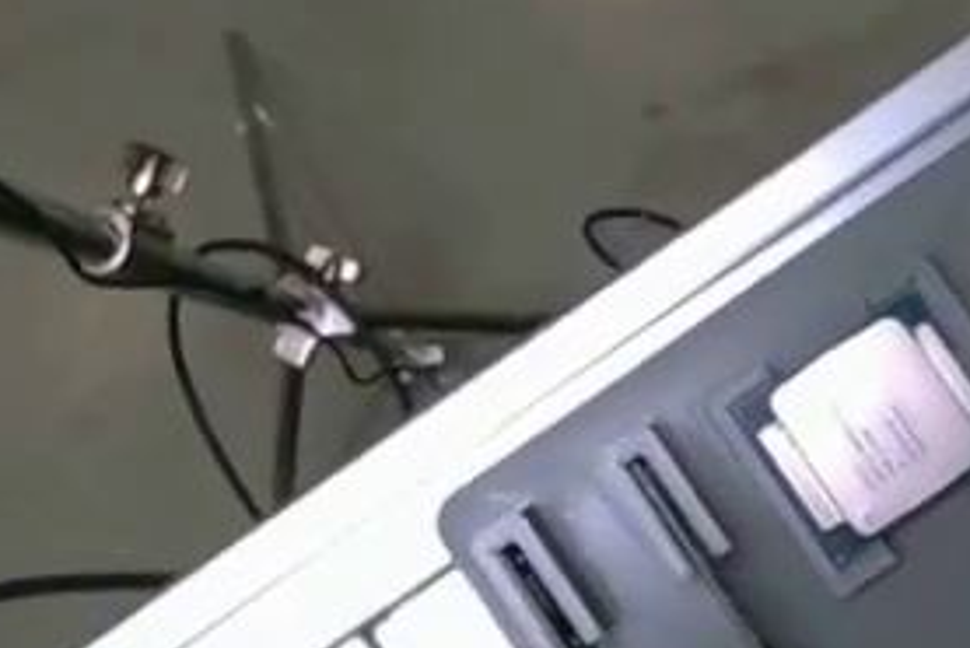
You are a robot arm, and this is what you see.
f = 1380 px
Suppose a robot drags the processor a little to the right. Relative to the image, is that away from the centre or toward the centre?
Away from the centre
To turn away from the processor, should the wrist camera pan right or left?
Left
